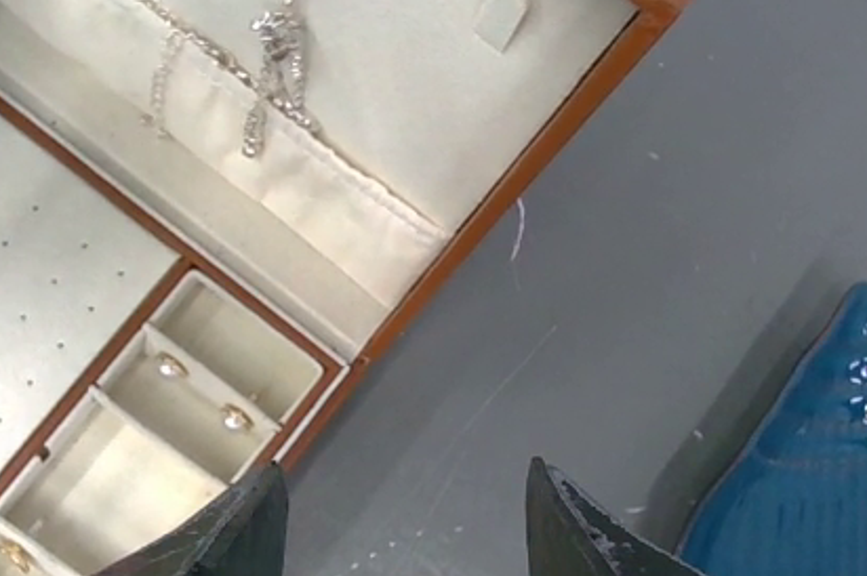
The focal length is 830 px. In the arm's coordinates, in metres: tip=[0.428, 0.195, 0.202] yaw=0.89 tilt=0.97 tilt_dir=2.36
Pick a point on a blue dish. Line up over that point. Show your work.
Blue dish: at (863, 518)
Going straight down, the gripper lands at: (343, 463)
Error right in the image ≈ 0.214 m
Error up in the image ≈ -0.021 m
Image right, in the arm's axes = (cos(yaw), sin(yaw)) = (cos(0.89), sin(0.89)) = (0.629, 0.777)
Image up, in the arm's axes = (-sin(yaw), cos(yaw)) = (-0.777, 0.629)
Move = error right * image right + error up * image up = 0.214 * (0.629, 0.777) + (-0.021) * (-0.777, 0.629) = (0.151, 0.153) m
Goal = tip + move = (0.428, 0.195) + (0.151, 0.153) = (0.579, 0.348) m
Distance to move = sqrt(0.151^2 + 0.153^2) = 0.215 m
Lined up before moving (within 0.02 m)? 0.215 >= 0.02, so no
